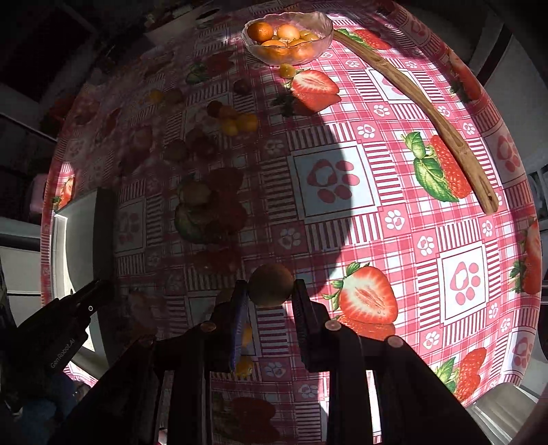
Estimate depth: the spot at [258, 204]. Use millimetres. About 193 millimetres from the camera.
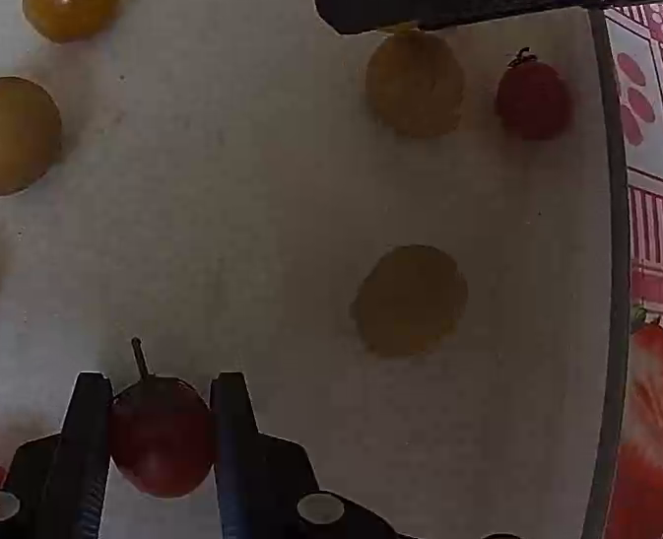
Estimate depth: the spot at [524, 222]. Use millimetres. About 167 millimetres from the camera.
